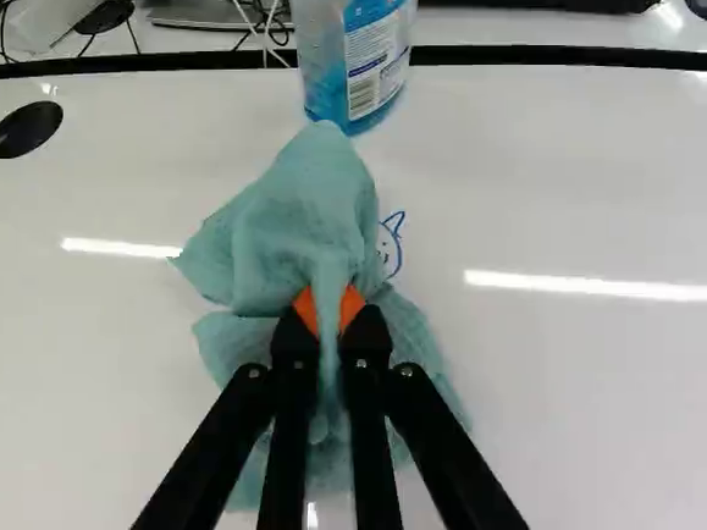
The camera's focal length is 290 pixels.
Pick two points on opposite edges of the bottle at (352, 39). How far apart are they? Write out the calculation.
True size ≈ 9.1 cm
Edges: (297, 39), (408, 39)
Apparent size = 408 − 297 = 111 px
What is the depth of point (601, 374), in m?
0.18
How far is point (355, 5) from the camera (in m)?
0.19
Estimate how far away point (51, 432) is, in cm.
18.9
